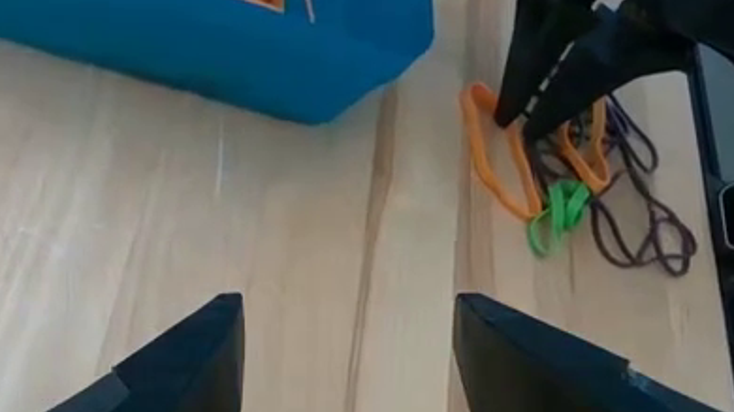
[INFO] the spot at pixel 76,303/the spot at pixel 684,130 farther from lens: the spot at pixel 684,130
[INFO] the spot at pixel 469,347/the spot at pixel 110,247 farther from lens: the spot at pixel 110,247
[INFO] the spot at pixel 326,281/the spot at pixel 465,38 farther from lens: the spot at pixel 465,38
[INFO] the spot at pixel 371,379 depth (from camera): 0.244 m
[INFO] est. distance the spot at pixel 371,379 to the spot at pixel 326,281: 0.043 m
